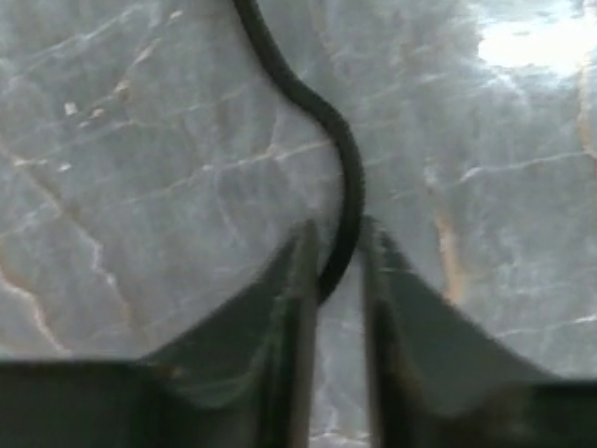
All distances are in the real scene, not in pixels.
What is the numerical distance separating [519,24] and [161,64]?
0.230ft

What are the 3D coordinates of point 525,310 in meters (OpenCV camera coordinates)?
(0.050, 0.019, 0.156)

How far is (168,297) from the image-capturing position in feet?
0.542

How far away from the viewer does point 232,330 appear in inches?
3.62

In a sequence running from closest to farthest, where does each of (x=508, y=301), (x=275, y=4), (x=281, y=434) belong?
(x=281, y=434)
(x=275, y=4)
(x=508, y=301)

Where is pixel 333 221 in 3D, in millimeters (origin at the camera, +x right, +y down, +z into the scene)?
(8, -1, 152)

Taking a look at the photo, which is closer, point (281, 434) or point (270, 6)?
point (281, 434)

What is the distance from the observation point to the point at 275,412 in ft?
0.242

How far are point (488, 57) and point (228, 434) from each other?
10.4cm

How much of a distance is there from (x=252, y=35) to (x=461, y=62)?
41 millimetres

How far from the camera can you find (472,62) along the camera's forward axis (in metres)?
0.133

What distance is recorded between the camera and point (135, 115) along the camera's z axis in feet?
0.480

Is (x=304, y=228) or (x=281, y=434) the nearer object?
(x=281, y=434)

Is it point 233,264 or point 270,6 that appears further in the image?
point 233,264

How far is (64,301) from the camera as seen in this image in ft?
0.554

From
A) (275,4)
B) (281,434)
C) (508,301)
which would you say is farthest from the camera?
(508,301)

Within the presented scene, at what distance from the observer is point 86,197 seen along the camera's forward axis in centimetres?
15.6

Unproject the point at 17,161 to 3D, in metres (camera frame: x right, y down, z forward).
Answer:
(-0.059, -0.014, 0.154)

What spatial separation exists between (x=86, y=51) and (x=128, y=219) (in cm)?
3.7

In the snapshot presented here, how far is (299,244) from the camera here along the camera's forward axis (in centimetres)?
13.0

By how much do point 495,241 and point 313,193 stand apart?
0.040 metres

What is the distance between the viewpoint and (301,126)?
5.64 inches

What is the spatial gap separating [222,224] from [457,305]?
5.4cm
